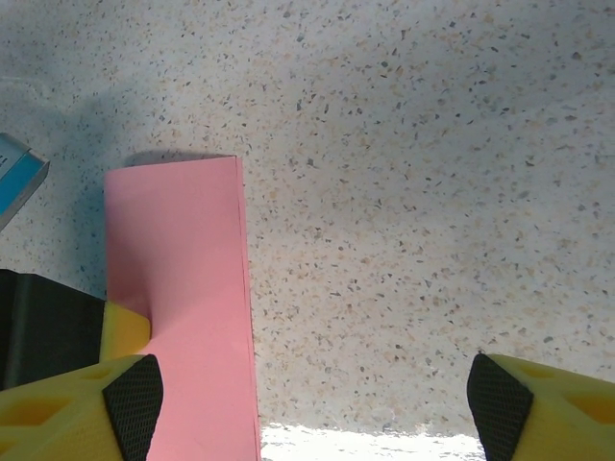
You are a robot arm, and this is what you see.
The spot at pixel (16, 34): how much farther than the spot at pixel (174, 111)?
about 7.7 cm
